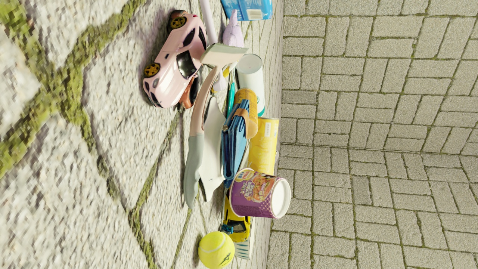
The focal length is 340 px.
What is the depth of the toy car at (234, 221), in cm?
81.0
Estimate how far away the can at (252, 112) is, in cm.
80.7
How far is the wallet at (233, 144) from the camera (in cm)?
63.8
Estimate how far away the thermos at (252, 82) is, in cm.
93.4
